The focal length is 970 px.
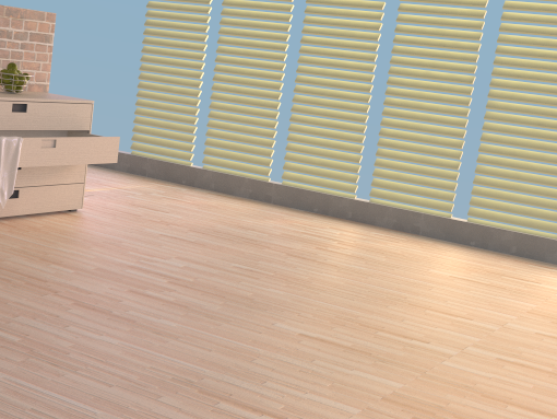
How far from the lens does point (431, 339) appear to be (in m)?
3.66

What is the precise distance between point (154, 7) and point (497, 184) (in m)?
2.75

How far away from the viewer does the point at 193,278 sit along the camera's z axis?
13.4 feet

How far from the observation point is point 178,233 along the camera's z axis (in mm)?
5033

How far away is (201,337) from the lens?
3.26 m

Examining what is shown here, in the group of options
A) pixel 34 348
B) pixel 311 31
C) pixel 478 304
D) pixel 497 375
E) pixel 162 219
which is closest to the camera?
pixel 34 348

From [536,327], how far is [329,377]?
1.39 metres

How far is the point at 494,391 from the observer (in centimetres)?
315

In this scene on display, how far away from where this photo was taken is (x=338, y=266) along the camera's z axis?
15.6 feet

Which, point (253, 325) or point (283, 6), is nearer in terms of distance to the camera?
point (253, 325)

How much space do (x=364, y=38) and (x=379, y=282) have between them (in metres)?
2.17

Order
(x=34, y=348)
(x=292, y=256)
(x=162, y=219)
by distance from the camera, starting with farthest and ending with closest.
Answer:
1. (x=162, y=219)
2. (x=292, y=256)
3. (x=34, y=348)

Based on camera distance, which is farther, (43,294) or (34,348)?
(43,294)

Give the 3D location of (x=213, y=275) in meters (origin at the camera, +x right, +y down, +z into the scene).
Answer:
(-0.28, 0.28, 4.20)

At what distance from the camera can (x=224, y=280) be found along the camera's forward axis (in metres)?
4.13

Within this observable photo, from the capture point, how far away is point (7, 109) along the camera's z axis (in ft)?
15.1

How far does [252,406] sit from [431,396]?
626 mm

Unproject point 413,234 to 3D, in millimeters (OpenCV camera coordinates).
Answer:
(825, 155, 6059)

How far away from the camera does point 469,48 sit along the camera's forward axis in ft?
19.3

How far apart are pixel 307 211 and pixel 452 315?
2415 millimetres

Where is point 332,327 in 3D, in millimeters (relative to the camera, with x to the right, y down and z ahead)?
(199, 438, 3628)

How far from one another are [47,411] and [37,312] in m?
0.89

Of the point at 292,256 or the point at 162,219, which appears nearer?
the point at 292,256
